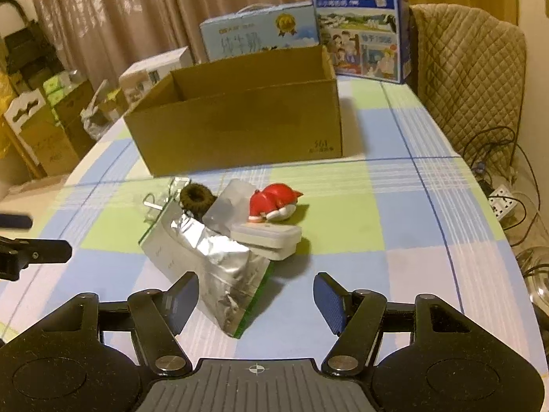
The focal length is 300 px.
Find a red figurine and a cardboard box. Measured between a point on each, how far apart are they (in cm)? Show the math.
Red figurine: pixel (275, 202), depth ≈ 33.3 cm
Cardboard box: pixel (268, 106), depth ≈ 39.5 cm
Difference across the image ≈ 13.5 cm
Depth difference = 39.5 - 33.3 = 6.2 cm
Straight-line distance = √(difference across the image² + depth difference²) = √(13.5² + 6.2²) = 14.9 cm
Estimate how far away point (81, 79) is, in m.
1.317
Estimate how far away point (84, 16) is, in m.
1.340
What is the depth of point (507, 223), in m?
0.588
